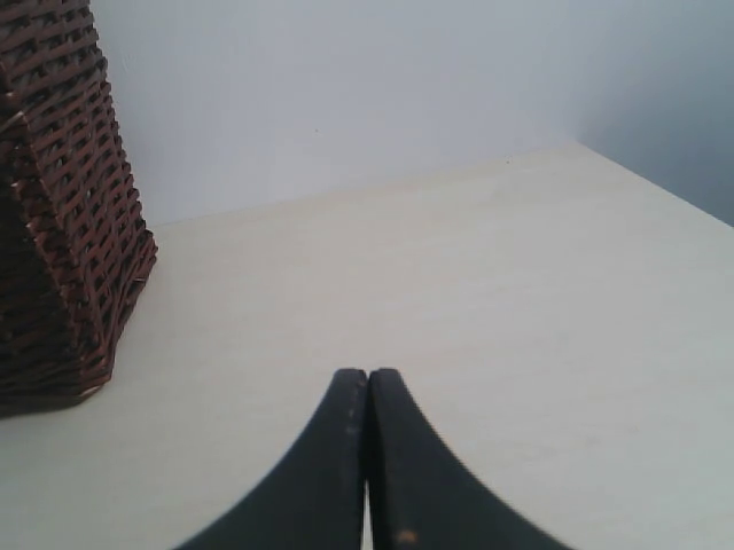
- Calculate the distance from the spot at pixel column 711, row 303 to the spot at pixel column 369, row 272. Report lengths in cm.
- ~26.0 cm
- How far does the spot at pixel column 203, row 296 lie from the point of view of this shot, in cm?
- ~49.7 cm
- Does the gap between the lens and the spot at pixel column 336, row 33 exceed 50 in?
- No
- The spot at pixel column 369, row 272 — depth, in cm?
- ~49.6 cm
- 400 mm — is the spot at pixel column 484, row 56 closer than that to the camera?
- No
